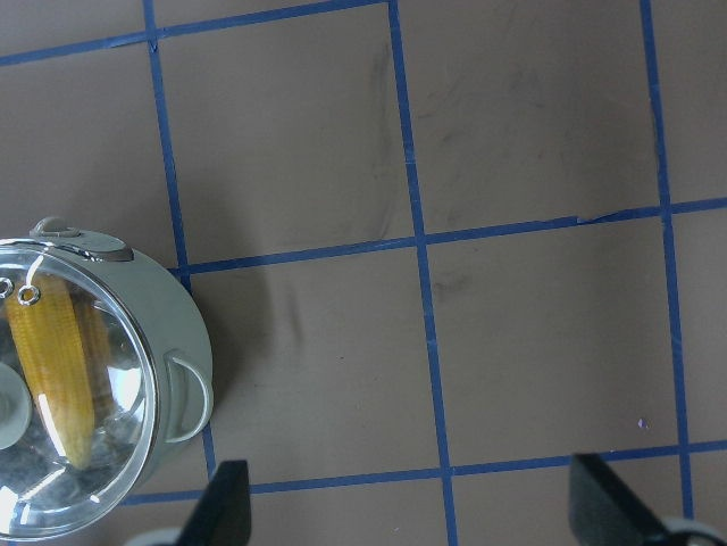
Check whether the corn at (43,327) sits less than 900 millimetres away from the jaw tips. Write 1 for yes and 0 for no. 1
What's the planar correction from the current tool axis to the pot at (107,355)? 248 millimetres to the left; 46 millimetres down
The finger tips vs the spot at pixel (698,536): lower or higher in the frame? higher
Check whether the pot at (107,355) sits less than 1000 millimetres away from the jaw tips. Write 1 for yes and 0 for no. 1
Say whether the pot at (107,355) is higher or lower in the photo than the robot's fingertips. higher
